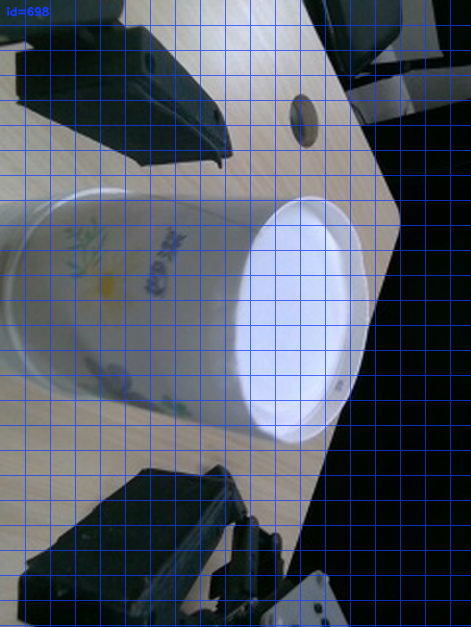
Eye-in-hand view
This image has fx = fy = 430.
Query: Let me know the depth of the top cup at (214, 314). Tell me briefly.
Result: About 86 millimetres from the camera.
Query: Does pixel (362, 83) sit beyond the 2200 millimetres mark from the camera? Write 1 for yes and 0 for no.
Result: 0
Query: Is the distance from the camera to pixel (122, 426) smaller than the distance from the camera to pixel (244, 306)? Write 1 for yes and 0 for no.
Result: 0
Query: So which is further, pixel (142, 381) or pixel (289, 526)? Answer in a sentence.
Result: Pixel (289, 526) is the more distant one.
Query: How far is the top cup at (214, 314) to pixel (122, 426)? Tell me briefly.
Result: About 222 millimetres.
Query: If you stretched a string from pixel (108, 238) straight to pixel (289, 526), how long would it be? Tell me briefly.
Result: Roughly 420 millimetres.
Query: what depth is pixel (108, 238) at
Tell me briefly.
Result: 105 millimetres, roughly.
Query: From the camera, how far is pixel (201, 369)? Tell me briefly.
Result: Looks like 90 millimetres.
